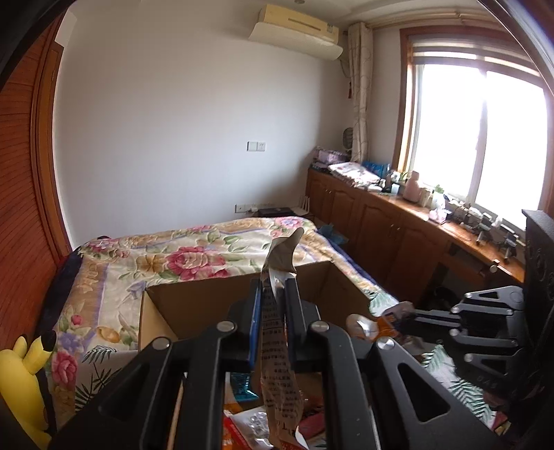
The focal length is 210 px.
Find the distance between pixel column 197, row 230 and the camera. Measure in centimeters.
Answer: Around 116.1 cm.
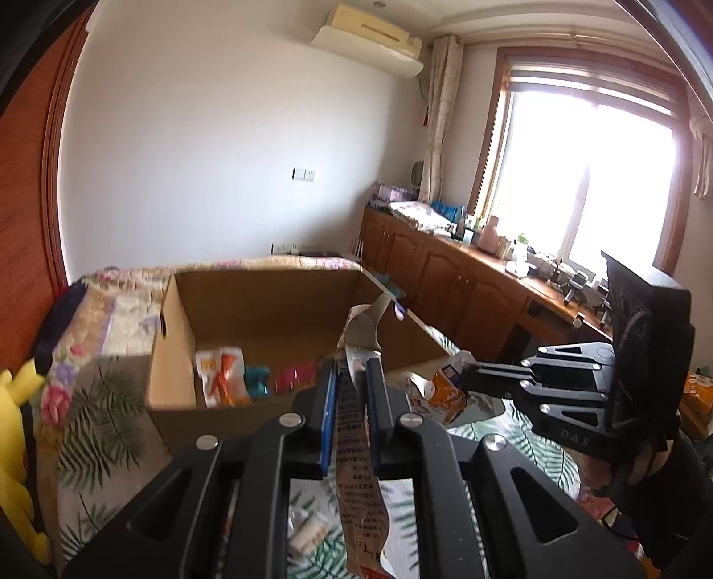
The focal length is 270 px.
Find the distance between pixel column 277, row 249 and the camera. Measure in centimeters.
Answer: Around 209.5 cm.
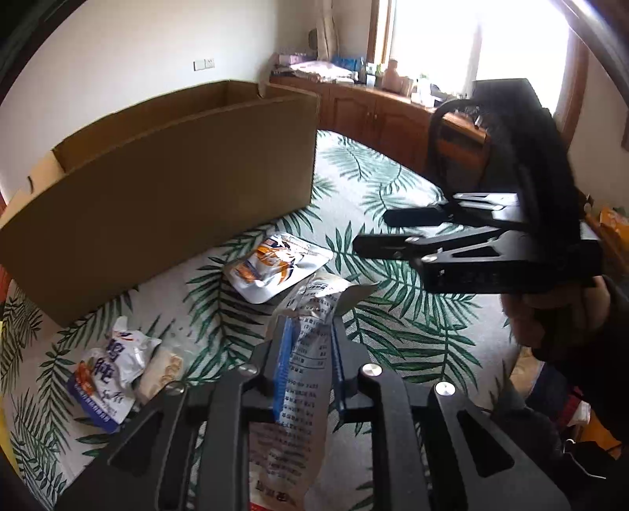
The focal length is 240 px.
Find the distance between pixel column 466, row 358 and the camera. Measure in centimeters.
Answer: Around 15.7 cm.
